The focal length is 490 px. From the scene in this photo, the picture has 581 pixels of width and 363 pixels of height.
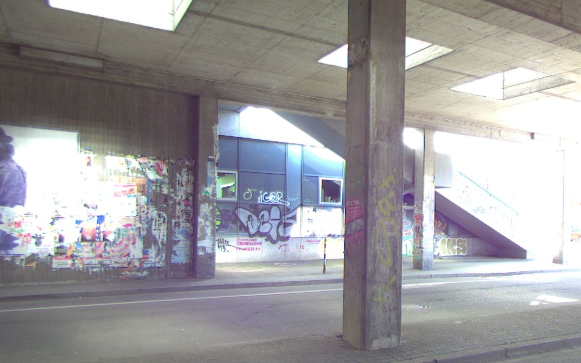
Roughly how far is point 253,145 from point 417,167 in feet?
18.5

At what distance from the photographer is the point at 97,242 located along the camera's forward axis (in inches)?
472

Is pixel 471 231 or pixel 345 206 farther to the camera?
pixel 471 231

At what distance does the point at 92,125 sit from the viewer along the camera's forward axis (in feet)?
39.8

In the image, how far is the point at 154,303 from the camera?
8999mm

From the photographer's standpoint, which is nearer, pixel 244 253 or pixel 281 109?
pixel 281 109

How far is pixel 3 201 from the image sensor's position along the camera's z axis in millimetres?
11398

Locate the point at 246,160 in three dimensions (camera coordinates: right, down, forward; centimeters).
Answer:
(-143, -66, 1712)

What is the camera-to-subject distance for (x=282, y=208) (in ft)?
57.5

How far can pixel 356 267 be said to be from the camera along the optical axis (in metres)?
5.19

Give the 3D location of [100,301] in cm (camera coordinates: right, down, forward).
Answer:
(-334, 208, 920)

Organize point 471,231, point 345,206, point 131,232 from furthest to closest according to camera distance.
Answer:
point 471,231, point 131,232, point 345,206

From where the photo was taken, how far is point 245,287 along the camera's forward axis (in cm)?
1106

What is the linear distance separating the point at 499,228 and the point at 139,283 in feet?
47.0

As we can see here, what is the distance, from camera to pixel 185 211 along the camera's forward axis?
12.8 metres

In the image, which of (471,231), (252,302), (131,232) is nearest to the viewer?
(252,302)

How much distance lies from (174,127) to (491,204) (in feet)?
42.0

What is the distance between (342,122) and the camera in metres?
5.55

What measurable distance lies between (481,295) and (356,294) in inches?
211

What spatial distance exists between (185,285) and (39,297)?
2.74 m

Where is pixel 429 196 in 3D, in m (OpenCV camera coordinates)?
(4.55, 0.45, 15.56)

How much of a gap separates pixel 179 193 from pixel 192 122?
1.74 m

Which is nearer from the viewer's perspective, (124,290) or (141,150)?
(124,290)
